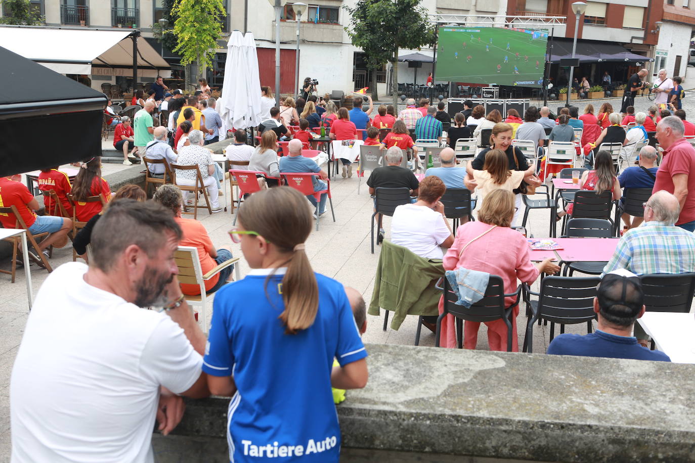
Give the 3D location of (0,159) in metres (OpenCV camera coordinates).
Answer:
(-1.42, -0.29, 2.56)

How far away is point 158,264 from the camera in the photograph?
5.60 ft

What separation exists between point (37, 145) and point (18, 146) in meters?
0.11

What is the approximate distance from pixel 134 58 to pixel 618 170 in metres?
13.5

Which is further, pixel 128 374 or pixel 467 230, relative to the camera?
pixel 467 230

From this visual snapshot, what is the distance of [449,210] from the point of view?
24.8 ft

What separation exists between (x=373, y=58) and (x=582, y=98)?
11.8m

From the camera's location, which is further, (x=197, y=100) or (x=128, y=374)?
(x=197, y=100)

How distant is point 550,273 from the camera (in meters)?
4.91

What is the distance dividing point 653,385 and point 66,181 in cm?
663

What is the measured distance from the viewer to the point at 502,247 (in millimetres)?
4289

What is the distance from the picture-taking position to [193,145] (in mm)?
9281

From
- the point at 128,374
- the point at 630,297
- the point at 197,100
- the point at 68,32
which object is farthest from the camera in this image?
the point at 68,32

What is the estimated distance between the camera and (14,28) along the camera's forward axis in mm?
18922

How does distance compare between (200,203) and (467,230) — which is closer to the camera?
(467,230)

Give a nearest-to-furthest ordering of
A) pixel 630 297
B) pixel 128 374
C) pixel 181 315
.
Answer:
pixel 128 374, pixel 181 315, pixel 630 297

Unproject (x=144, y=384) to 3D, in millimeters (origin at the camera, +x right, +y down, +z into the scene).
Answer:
(-531, 401, 1638)

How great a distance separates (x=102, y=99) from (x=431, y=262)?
261cm

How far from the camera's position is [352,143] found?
12.4 meters

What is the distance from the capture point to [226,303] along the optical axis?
1.63 metres

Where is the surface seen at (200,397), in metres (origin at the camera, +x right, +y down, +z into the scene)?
(-0.42, 0.48, 1.79)

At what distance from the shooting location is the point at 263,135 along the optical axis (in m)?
8.98

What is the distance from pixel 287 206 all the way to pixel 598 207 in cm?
628
